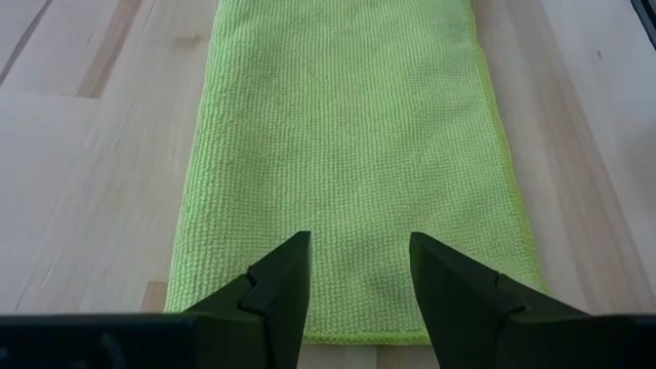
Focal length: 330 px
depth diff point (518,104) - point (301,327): 92 mm
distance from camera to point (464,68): 178 mm
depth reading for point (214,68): 154 mm
